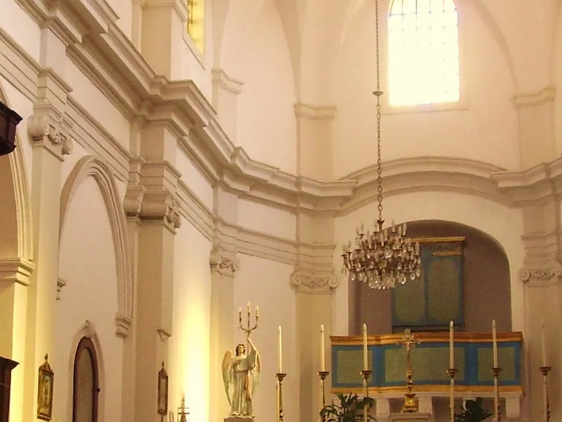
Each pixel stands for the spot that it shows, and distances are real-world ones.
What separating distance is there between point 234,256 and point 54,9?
744cm

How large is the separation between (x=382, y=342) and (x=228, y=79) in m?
4.47

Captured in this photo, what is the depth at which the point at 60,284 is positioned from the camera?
13.7 meters

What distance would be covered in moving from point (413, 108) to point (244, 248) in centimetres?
395

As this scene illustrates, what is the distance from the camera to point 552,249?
831 inches

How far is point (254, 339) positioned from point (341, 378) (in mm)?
1424

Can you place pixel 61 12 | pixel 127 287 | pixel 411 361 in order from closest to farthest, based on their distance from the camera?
pixel 61 12, pixel 127 287, pixel 411 361

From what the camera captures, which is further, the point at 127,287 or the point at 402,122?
the point at 402,122

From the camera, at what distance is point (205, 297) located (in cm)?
1939

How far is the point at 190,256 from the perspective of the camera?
1843 centimetres

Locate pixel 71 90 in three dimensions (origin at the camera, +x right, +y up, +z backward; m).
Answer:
(-2.15, 1.24, -14.22)

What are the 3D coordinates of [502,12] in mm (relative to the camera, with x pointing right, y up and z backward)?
(3444, 3095, -22034)

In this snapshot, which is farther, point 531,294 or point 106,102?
point 531,294

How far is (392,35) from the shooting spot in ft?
75.4

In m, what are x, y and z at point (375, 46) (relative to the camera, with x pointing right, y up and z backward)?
(1.54, 2.69, -22.96)

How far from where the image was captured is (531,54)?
71.9 ft

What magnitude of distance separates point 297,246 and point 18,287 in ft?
32.1

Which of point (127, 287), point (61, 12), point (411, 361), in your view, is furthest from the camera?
point (411, 361)

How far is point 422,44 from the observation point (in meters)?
22.9

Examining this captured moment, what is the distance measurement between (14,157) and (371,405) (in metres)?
6.32

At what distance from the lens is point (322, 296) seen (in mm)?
21828

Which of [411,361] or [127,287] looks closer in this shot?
[127,287]

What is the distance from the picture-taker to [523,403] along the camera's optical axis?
66.6ft
